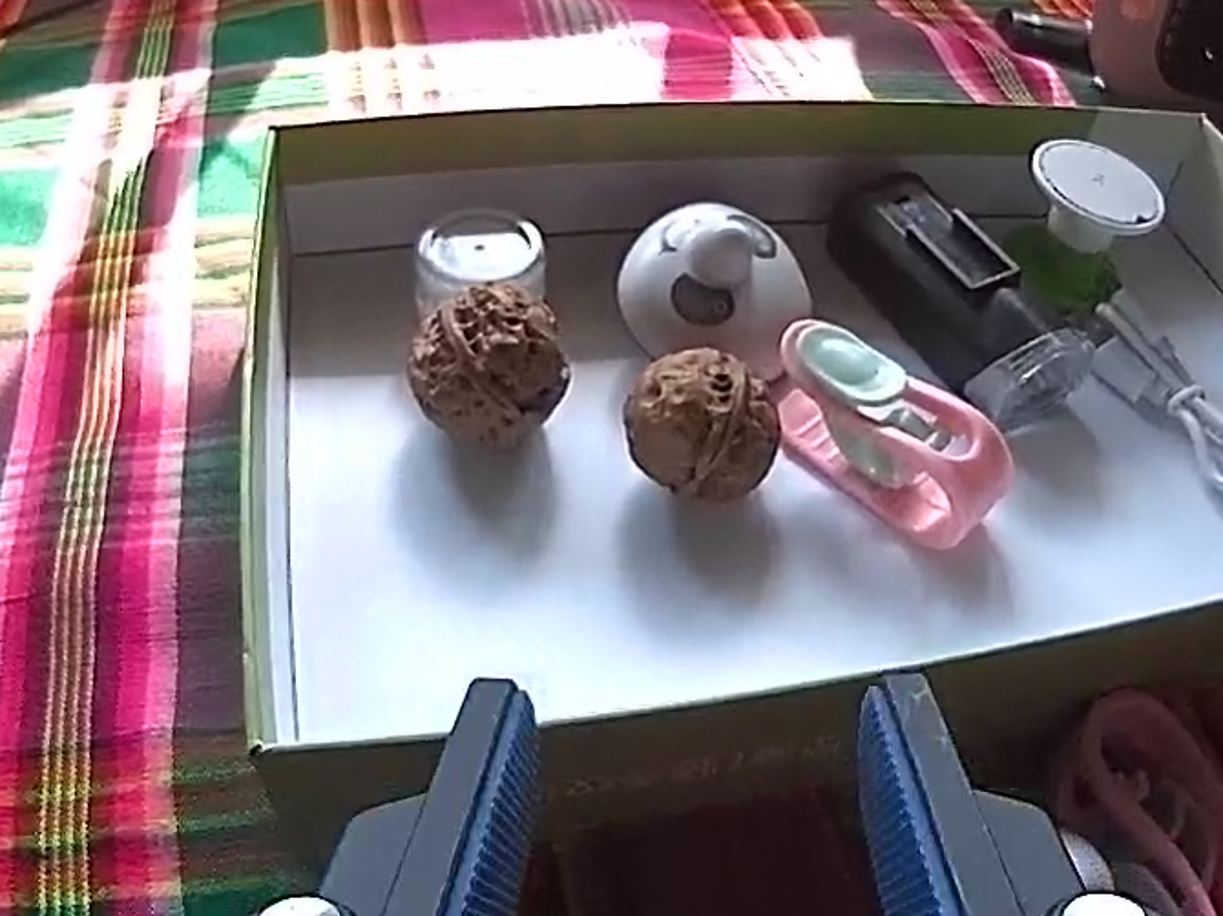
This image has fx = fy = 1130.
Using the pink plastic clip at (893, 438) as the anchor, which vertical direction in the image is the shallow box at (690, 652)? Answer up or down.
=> down
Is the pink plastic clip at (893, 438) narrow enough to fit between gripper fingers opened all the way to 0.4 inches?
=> No
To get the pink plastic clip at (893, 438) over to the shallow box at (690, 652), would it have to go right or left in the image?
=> left
